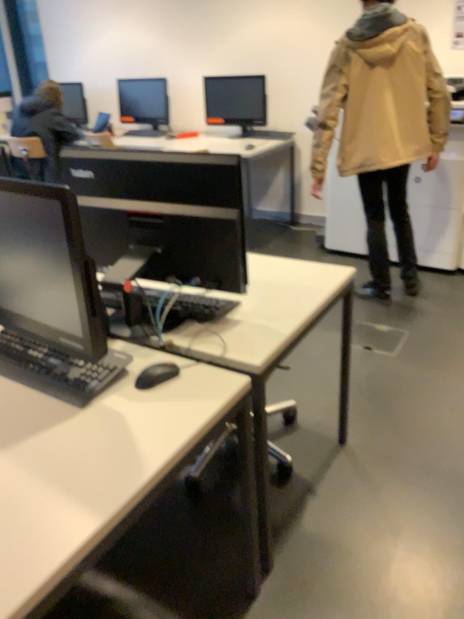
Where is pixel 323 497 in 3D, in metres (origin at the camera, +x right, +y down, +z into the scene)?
(0.32, 0.65, 1.90)

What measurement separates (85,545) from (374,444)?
4.83ft

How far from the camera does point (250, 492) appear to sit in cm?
145

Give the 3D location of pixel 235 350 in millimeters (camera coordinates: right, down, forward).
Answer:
(8, 103, 1394)

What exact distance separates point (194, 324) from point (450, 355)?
1.67m

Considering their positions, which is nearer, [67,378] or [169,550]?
[67,378]

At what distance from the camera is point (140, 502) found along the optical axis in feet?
3.31

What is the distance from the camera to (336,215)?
12.7ft

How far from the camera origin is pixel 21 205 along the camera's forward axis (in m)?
1.18

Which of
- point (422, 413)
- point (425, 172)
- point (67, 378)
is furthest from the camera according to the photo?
point (425, 172)

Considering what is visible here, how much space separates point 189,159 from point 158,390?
0.60 m

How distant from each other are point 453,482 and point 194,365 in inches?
45.1

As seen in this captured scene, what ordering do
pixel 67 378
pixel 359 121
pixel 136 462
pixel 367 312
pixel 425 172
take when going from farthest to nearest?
pixel 425 172 > pixel 367 312 > pixel 359 121 > pixel 67 378 > pixel 136 462

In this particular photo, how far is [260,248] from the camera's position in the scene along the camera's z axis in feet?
14.2

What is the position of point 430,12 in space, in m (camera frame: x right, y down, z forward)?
(1.37, -2.04, 3.72)

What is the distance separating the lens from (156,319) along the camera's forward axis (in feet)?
5.00

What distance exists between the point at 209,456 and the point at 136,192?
3.25ft

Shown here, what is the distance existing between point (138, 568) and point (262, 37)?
4.01m

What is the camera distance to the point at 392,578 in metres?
1.61

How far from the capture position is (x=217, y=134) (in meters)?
4.47

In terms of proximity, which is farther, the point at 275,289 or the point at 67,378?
the point at 275,289

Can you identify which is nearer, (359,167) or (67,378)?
(67,378)

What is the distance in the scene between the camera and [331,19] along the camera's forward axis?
159 inches
